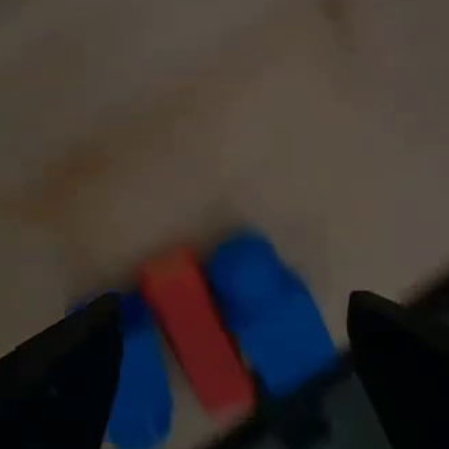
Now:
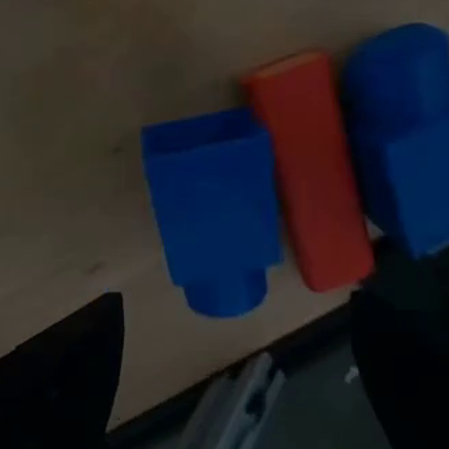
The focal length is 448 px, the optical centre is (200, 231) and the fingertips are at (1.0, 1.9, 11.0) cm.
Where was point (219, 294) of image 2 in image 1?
[136, 432]
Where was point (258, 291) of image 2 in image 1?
[164, 427]
